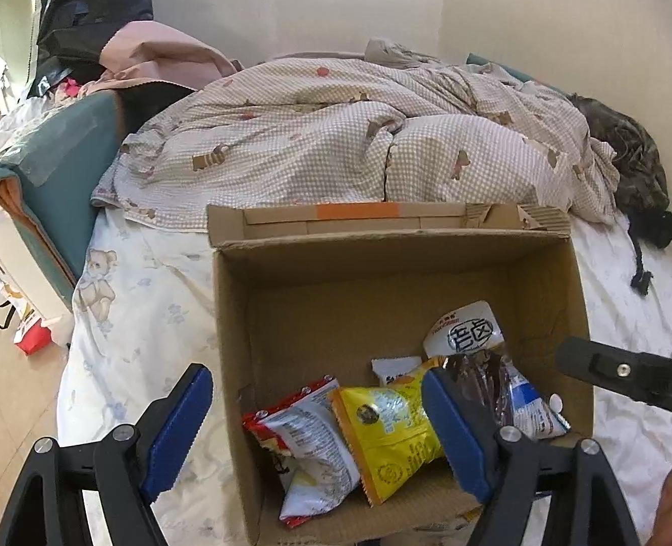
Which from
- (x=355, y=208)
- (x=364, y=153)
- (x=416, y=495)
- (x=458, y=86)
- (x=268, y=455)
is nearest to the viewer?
(x=416, y=495)

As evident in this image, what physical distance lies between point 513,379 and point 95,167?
0.71m

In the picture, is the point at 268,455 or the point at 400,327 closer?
the point at 268,455

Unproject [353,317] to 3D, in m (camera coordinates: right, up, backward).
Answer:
(0.015, -0.038, -0.268)

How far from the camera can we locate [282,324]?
258 millimetres

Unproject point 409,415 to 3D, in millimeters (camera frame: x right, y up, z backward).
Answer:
(49, -92, -183)

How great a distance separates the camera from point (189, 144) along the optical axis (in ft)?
1.63

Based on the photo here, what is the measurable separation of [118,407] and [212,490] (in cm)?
13.1

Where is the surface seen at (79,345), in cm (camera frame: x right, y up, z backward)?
(-31.6, -8.7, -28.0)

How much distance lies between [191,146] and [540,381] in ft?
2.06

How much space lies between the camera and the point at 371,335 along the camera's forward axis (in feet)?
0.87

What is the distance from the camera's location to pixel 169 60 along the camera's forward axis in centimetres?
64.6

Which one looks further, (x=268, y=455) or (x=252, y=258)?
(x=268, y=455)

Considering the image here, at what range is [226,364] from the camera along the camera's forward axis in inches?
6.04

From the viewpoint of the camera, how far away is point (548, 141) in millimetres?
474

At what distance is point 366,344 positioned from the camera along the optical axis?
26.3 centimetres

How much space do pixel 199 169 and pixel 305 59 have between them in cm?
31.8

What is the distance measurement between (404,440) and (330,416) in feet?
0.17

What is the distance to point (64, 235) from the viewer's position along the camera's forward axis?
0.33 meters

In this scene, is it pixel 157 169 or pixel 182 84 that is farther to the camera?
pixel 182 84

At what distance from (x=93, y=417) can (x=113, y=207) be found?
1.245 ft

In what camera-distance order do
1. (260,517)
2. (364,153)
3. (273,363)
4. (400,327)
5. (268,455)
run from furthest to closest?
1. (364,153)
2. (400,327)
3. (273,363)
4. (268,455)
5. (260,517)

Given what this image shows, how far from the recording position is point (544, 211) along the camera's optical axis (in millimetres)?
253
